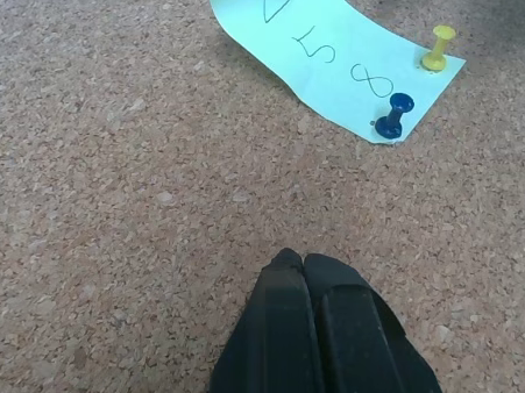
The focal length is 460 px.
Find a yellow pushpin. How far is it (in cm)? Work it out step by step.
Position in the image: (434, 62)
Edges: (430, 70), (447, 26)
Size in the image = sqrt((447 - 430)^2 + (70 - 26)^2) = 47 px
Real size ≈ 1.4 cm
Distance = focal length * real size / size in the image = 460 * 1.4 / 47 = 13.7 cm
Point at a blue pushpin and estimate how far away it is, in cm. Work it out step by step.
Position in the image: (388, 126)
Edges: (384, 137), (403, 94)
Size in the image = sqrt((403 - 384)^2 + (137 - 94)^2) = 47 px
Real size ≈ 1.3 cm
Distance = focal length * real size / size in the image = 460 * 1.3 / 47 = 12.7 cm
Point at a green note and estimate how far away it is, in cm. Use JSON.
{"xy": [343, 64], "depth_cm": 15.0}
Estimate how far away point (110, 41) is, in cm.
15.1
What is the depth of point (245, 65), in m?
0.15
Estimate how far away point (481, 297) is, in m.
0.11
